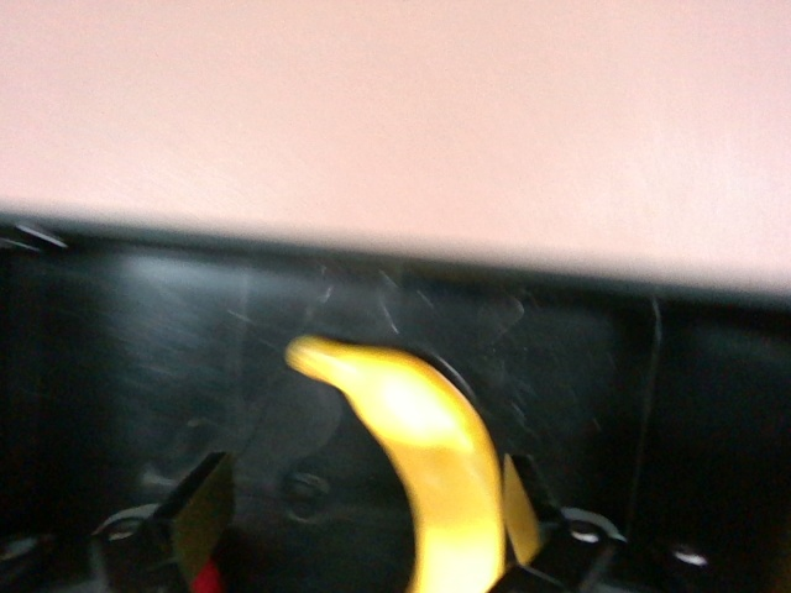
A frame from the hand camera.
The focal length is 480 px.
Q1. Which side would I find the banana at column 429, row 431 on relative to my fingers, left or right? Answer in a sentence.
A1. To bring the tool in line with the banana at column 429, row 431, nudge it right.

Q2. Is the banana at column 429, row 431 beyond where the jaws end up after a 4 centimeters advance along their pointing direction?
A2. No.

